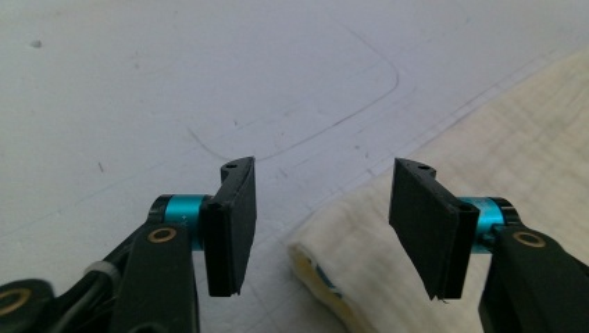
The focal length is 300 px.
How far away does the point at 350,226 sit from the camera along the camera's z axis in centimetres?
10.0

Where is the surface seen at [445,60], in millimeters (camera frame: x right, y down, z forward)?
(114, -79, 224)

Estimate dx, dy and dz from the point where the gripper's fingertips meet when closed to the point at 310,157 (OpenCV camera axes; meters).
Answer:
(-0.002, -0.011, 0.039)

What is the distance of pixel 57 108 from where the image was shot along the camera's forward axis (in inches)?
5.76

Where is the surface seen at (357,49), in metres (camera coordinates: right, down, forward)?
(0.046, -0.083, 0.215)

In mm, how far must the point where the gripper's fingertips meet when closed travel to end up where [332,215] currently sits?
14

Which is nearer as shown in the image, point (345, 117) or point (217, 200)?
point (217, 200)

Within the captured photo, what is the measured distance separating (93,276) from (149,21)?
18.9cm

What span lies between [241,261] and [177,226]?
0.066 ft

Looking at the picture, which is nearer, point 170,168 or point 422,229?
point 422,229

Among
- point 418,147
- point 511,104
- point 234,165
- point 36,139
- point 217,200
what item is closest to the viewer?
point 217,200

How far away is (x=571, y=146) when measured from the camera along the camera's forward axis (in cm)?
18.6

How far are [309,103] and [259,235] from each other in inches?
3.36

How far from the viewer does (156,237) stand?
0.215ft

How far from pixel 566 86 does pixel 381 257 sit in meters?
0.239

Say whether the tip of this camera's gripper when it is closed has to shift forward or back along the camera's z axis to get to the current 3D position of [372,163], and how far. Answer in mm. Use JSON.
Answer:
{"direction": "forward", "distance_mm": 42}

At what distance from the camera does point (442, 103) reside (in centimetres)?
19.2

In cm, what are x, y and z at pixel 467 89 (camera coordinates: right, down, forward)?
(12.0, -5.2, 20.6)

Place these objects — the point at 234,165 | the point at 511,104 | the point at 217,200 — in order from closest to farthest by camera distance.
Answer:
the point at 217,200 < the point at 234,165 < the point at 511,104

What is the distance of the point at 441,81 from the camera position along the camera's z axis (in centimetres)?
20.7

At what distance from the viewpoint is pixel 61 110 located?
146mm

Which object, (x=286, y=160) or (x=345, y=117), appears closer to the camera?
(x=286, y=160)

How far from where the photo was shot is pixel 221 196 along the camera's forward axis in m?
0.075

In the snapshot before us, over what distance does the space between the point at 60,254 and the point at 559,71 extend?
1.123 feet

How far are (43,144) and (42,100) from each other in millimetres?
30

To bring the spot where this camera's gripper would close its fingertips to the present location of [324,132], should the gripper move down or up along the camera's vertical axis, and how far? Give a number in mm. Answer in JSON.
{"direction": "up", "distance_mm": 24}

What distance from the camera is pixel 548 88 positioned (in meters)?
0.222
